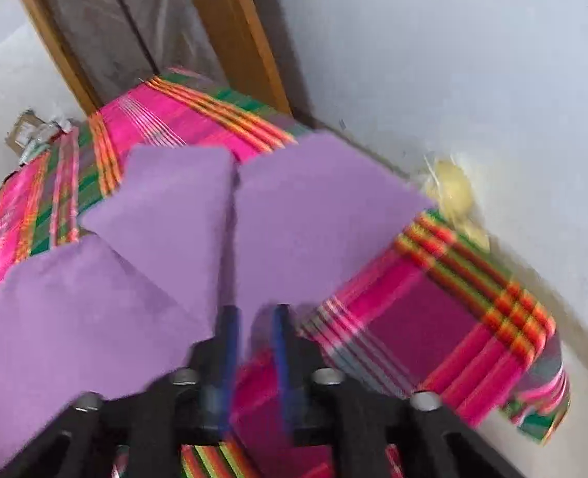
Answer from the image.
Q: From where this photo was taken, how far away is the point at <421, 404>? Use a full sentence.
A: Relative to the camera, the point at <421, 404> sits at a depth of 6.5 centimeters.
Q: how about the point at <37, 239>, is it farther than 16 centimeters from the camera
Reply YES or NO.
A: YES
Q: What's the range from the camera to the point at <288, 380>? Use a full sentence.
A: The distance between the lens and the point at <288, 380> is 8.0 centimeters.
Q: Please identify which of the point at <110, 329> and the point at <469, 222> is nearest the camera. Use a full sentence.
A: Between the point at <110, 329> and the point at <469, 222>, the one that comes first in depth is the point at <110, 329>.
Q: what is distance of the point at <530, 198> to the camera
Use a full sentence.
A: The distance from the camera to the point at <530, 198> is 58.4 centimeters.
